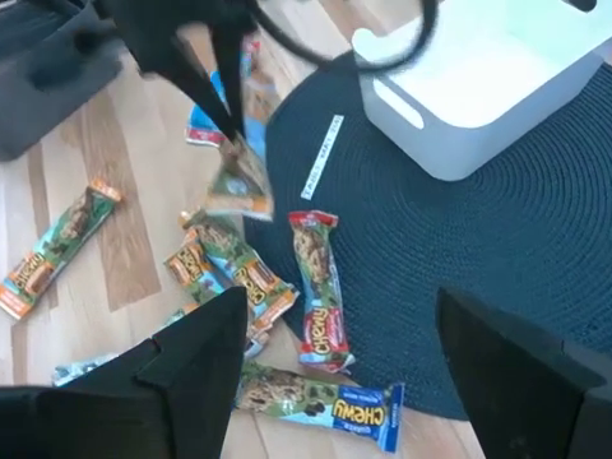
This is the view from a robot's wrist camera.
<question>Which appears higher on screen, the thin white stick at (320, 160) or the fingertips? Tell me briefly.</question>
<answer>In the 2D image, the thin white stick at (320, 160) appears higher than the fingertips.</answer>
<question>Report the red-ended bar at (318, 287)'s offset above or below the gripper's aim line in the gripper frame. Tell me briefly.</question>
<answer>Shift 0.091 m down.</answer>
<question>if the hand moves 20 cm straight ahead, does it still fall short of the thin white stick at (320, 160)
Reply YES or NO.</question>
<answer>YES.</answer>
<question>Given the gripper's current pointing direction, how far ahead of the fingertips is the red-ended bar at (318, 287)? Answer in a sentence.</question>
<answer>Along where the gripper points, the separation between its tips and the red-ended bar at (318, 287) is 0.179 m.</answer>
